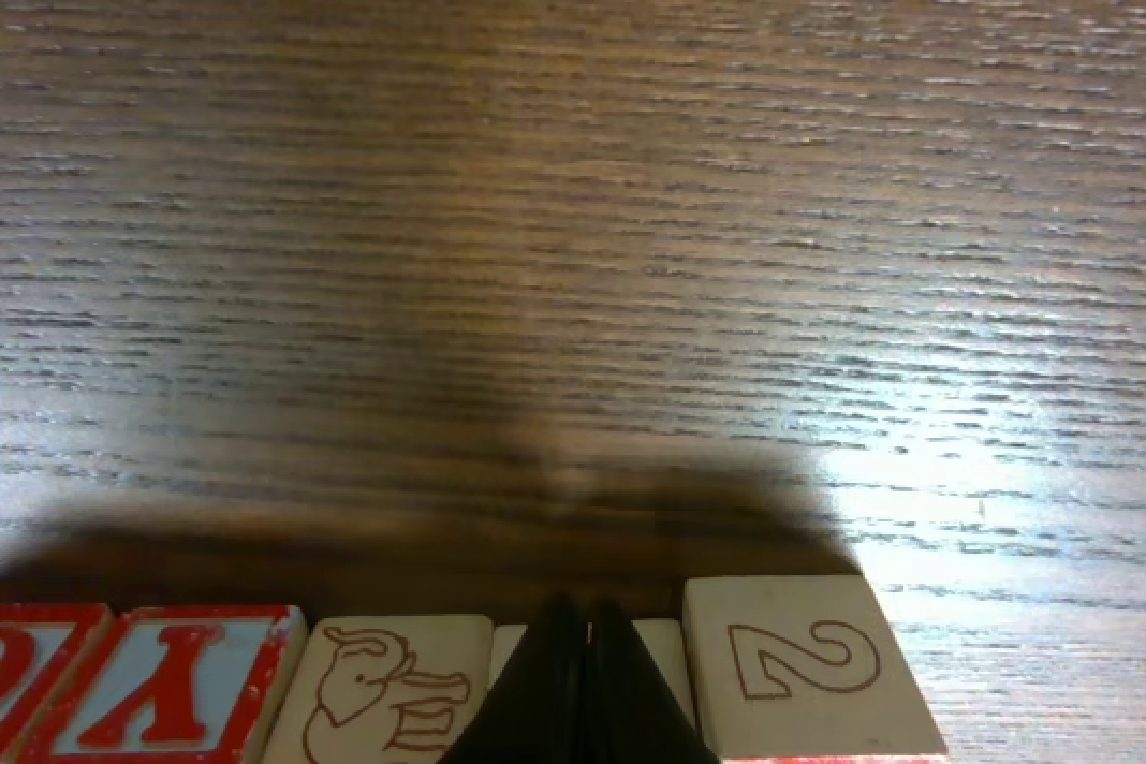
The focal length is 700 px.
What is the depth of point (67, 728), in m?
0.094
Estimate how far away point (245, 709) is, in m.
0.096
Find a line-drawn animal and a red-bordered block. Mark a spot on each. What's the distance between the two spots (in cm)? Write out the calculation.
Line-drawn animal: at (387, 702), depth ≈ 10.0 cm
Red-bordered block: at (179, 689), depth ≈ 9.9 cm
Difference across the image ≈ 3.0 cm
Depth difference = 10.0 - 9.9 = 0.1 cm
Straight-line distance = √(difference across the image² + depth difference²) = √(3.0² + 0.1²) = 3.0 cm
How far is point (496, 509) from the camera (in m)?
0.103
